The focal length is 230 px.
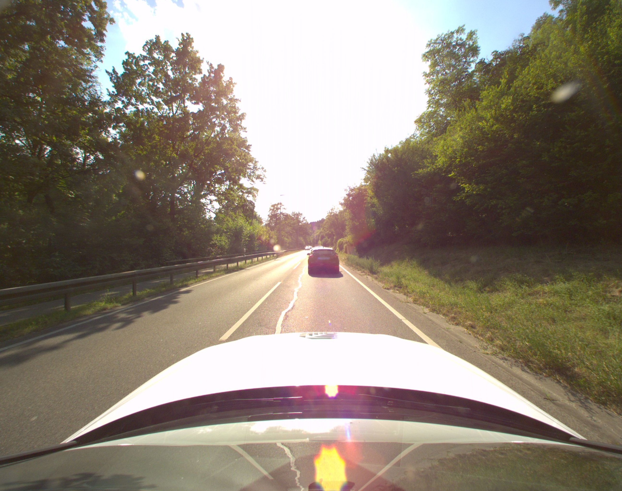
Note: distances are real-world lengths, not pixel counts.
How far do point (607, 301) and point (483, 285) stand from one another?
258 cm

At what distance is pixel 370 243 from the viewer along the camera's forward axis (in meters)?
23.5

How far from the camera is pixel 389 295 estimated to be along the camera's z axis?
7004mm

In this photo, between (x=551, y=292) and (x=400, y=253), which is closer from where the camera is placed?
(x=551, y=292)

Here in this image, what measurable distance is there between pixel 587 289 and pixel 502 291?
1.43m

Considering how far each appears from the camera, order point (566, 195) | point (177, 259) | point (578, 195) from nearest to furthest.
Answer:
point (578, 195)
point (566, 195)
point (177, 259)

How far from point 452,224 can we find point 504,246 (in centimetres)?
320

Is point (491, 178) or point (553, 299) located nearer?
point (553, 299)

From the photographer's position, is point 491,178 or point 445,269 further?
point 445,269

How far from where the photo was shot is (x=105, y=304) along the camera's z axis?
6397 millimetres

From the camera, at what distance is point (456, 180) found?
8.98 meters

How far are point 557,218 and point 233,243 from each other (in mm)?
25440

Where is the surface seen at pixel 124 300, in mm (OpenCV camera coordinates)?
(-5731, 1674, 6980)

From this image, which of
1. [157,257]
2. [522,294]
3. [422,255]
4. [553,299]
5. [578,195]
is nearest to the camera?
[553,299]

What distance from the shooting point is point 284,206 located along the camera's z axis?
6702cm

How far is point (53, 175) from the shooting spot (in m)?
6.46

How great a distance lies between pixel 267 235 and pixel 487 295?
4109 centimetres

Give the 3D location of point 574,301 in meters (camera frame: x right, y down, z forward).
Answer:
(4.67, 1.02, 4.20)

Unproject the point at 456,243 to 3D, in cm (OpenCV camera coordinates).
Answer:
(724, -1, 1196)

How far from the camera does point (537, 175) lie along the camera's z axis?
662 centimetres

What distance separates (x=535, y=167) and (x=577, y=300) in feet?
13.4

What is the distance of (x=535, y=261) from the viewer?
613 cm

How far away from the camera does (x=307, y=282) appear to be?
962 cm
